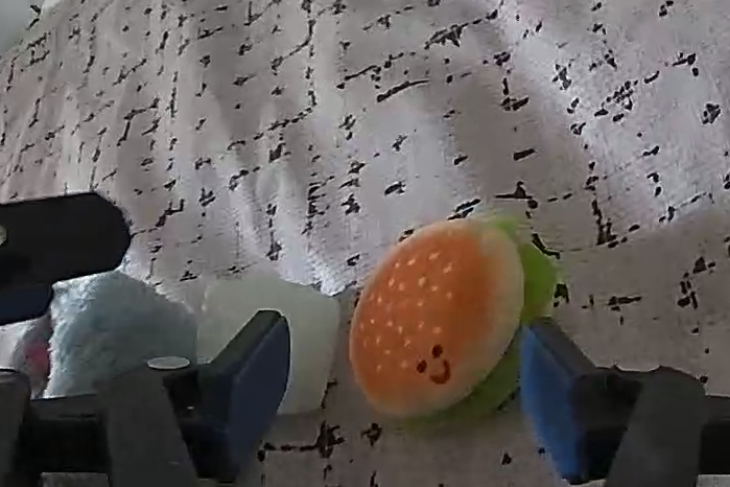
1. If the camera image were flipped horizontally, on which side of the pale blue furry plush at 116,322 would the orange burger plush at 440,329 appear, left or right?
Left
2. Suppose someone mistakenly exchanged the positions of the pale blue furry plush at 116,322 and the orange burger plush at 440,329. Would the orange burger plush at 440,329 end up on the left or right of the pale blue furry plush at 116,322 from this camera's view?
Left
